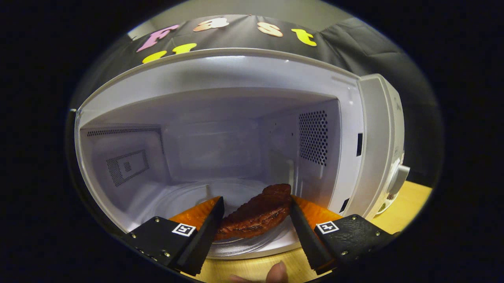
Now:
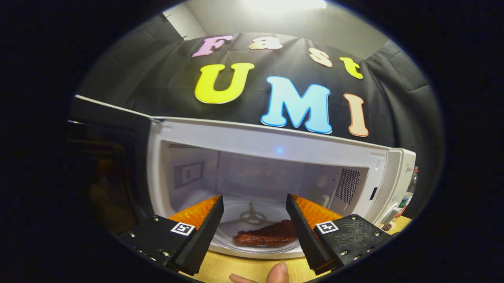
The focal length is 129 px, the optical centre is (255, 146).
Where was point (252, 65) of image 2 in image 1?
[195, 44]
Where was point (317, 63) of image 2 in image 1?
[266, 34]
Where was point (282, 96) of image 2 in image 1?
hidden
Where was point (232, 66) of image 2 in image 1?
[174, 49]
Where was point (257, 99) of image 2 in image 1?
hidden
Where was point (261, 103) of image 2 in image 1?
hidden
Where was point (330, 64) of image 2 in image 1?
[281, 34]
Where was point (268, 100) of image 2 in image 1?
hidden
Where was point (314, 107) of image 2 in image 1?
hidden
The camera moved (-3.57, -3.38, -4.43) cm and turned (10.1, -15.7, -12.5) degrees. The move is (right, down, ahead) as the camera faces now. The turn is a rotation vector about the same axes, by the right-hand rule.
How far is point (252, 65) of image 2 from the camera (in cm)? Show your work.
Match in image 1: (195, 44)
Lens distortion: too large to triangulate
Estimated depth ~ 58.7 cm
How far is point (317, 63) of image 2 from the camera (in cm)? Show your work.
Match in image 1: (266, 34)
Lens distortion: too large to triangulate
Estimated depth ~ 60.3 cm
